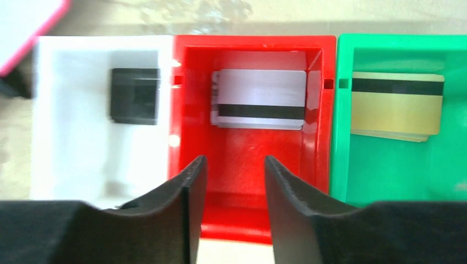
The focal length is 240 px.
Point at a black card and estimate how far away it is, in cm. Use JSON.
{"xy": [136, 96], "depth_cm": 25.8}
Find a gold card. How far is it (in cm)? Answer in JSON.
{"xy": [396, 105], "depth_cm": 22.0}
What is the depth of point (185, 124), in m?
0.19
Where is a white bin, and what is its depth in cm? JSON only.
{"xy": [71, 154], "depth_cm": 22.5}
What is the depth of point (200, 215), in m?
0.12
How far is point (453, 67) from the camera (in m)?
0.19
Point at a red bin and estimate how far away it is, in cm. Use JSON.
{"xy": [314, 165], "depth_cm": 17.9}
